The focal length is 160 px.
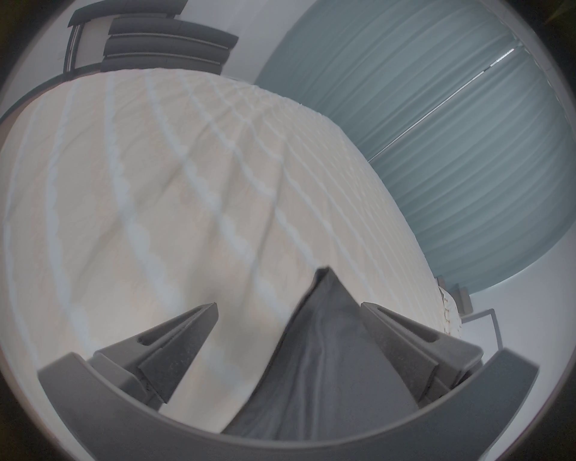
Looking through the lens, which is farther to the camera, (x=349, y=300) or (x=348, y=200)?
(x=348, y=200)

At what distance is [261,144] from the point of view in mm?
252

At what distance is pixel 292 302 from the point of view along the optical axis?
0.507 feet

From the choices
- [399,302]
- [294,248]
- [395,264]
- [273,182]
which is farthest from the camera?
[395,264]

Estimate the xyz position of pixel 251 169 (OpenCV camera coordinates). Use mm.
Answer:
(-49, -86, 207)

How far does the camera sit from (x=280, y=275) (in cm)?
16.2

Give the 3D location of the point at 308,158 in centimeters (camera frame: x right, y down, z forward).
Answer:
(5.0, -16.9, 34.0)

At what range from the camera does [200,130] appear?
184mm

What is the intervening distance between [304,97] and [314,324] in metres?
1.807

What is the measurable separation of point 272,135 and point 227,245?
26.4 centimetres

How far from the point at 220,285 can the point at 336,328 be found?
0.142 metres

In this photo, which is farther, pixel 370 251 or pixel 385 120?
pixel 385 120

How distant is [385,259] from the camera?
1.183ft

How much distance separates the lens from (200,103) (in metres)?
0.206

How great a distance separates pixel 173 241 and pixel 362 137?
1.483 m

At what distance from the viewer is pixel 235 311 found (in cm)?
11.7

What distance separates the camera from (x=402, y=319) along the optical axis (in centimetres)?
5.9

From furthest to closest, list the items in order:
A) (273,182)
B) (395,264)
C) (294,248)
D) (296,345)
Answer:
(395,264) → (273,182) → (294,248) → (296,345)

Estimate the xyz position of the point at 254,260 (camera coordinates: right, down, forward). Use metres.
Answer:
(-0.032, 0.028, 0.149)

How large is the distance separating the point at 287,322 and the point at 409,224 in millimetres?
1492

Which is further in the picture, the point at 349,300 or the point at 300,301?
the point at 349,300

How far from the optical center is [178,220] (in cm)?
12.2

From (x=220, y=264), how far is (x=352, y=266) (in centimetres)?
20.9
